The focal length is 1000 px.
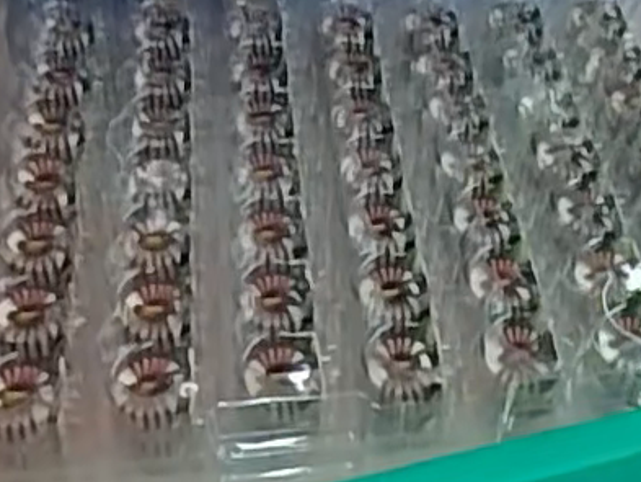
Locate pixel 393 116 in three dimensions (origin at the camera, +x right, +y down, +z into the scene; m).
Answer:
(0.031, -0.052, 0.420)

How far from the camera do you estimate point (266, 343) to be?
34.0 centimetres

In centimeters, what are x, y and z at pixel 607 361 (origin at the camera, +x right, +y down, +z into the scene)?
(9.9, 4.2, 33.8)

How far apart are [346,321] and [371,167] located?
78 millimetres

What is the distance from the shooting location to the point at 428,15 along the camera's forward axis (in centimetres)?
47.5

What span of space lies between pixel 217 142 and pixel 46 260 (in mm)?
84

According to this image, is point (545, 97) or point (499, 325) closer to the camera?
point (499, 325)

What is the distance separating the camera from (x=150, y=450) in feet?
1.04

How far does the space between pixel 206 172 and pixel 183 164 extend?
1.2 cm

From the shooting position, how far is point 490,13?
47.6 centimetres

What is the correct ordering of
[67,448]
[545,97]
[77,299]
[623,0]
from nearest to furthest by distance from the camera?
[67,448], [77,299], [545,97], [623,0]

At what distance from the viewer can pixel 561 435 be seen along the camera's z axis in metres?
0.26

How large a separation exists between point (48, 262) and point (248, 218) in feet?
0.23

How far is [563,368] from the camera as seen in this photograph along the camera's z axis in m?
0.33

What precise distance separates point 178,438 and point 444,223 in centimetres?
12.8

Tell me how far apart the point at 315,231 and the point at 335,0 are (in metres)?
0.15

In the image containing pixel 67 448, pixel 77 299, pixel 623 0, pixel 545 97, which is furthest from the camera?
pixel 623 0

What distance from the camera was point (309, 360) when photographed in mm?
338

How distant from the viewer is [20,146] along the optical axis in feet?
1.30

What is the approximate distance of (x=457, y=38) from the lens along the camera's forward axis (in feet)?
1.52

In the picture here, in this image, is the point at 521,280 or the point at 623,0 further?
the point at 623,0

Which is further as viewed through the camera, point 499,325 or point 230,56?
point 230,56

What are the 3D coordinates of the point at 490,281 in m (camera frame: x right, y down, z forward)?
(0.062, 0.015, 0.363)
